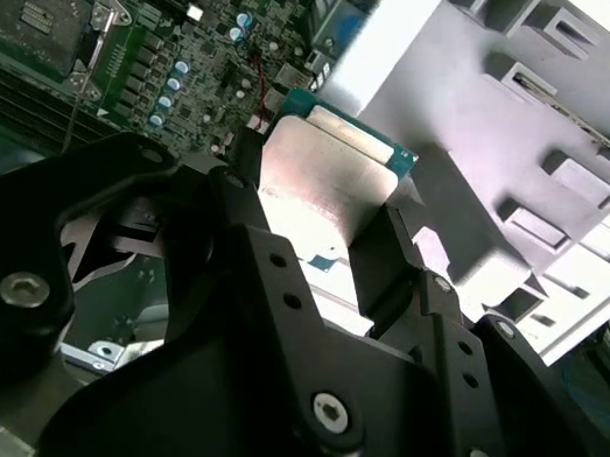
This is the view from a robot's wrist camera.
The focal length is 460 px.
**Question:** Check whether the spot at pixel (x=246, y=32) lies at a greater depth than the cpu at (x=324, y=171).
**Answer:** yep

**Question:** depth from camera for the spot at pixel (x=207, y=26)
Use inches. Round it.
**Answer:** It's 11 in away.

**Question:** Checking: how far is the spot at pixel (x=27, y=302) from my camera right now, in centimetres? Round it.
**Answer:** The depth is 6 cm.

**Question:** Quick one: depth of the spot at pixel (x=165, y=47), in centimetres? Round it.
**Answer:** 29 cm, roughly.

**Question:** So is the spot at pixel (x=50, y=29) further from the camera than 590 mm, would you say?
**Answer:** nope

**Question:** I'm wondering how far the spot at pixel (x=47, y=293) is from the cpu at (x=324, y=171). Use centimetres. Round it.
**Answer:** I get 10 cm.

